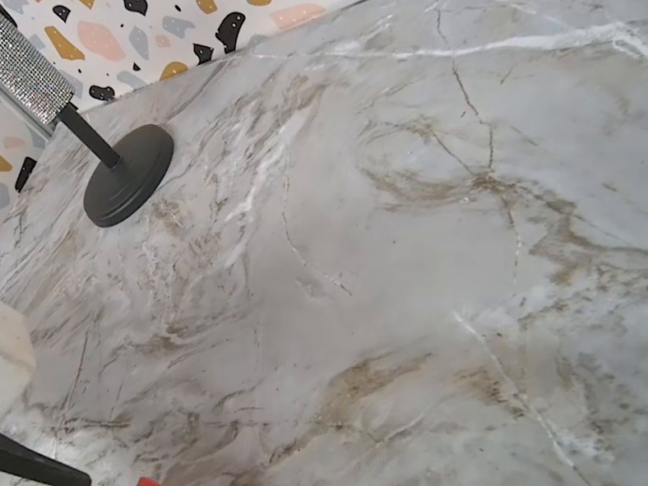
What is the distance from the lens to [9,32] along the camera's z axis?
42.2cm

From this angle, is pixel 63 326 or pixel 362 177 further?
pixel 63 326

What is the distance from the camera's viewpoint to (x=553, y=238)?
29.0 cm

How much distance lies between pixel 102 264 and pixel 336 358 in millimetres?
296

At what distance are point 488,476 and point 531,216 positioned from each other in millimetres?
127

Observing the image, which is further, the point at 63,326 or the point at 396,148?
the point at 63,326

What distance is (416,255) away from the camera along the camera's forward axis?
0.326m

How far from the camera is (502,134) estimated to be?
34.7cm

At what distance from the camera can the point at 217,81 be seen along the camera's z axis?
1.918ft

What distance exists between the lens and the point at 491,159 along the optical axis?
339mm

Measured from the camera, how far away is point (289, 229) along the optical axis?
1.288 ft

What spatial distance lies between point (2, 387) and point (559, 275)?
0.786 feet

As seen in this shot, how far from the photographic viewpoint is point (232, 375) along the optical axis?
0.340m

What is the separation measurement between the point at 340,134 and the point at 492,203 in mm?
142

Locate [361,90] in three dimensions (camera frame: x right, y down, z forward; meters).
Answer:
(0.023, -0.101, 0.443)

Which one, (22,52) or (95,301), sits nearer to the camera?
(22,52)

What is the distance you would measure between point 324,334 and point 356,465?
8.0 centimetres

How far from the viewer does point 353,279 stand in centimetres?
33.7

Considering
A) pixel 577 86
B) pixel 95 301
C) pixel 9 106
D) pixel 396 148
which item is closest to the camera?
pixel 577 86

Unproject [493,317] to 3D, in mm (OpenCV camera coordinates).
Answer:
(78, 36, 280)

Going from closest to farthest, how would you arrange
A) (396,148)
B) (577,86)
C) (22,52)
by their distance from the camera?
1. (577,86)
2. (396,148)
3. (22,52)

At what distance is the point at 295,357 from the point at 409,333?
0.224 ft

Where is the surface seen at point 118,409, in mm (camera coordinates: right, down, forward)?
(-151, 114, 374)
